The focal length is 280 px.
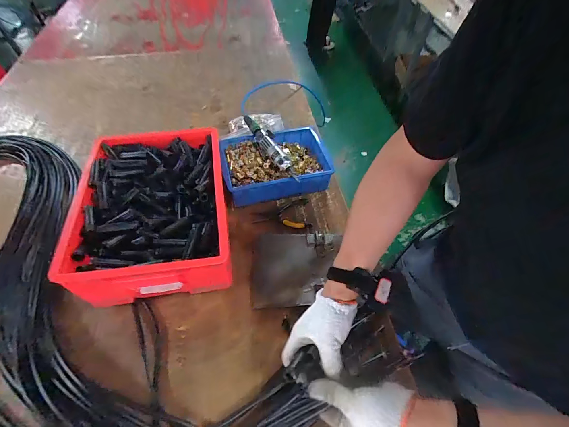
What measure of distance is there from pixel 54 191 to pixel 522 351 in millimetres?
1050

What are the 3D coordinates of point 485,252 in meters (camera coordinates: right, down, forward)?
(0.315, 0.062, 0.433)

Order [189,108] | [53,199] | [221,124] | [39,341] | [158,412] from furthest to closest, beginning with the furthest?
[189,108]
[221,124]
[53,199]
[39,341]
[158,412]

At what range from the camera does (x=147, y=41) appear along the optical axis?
1.419 metres

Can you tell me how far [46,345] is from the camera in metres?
0.526

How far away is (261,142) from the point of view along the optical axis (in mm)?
780

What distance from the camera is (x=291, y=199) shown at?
2.621ft

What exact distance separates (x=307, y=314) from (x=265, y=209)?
1.194ft

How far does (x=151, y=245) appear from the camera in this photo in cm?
55.3

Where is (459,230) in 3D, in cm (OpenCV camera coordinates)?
(27.9, 2.7, 44.1)

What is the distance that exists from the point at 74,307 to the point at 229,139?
1.838ft

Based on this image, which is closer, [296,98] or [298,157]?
[298,157]

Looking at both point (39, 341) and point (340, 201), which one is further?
point (340, 201)

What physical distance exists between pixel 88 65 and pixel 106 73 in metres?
0.084

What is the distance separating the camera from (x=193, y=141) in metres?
0.741

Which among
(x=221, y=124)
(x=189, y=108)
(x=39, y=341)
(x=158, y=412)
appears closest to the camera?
(x=158, y=412)

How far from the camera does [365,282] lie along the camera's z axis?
0.447 meters

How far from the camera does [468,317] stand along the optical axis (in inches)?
17.54

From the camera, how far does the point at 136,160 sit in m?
0.653

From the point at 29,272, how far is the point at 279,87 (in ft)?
3.184

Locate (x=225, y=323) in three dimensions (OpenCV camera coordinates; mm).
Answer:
(-124, 231, 574)

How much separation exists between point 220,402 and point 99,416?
20.2cm

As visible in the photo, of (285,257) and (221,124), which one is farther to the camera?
(221,124)
